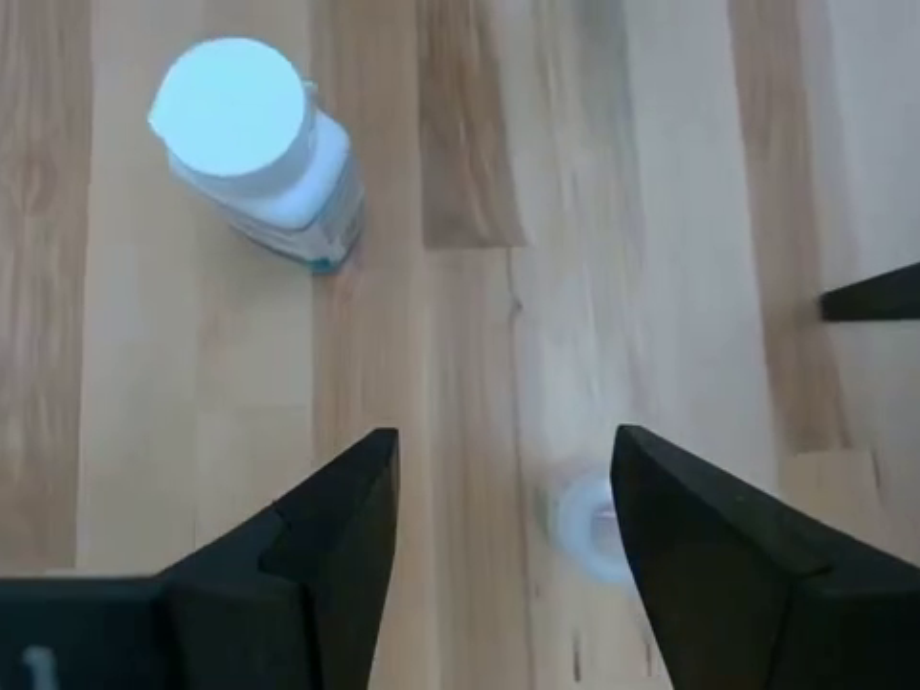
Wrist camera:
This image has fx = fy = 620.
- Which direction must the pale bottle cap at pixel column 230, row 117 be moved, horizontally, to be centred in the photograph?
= right
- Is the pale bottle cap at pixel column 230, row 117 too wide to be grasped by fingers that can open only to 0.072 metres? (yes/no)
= no
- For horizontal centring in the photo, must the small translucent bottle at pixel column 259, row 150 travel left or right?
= right
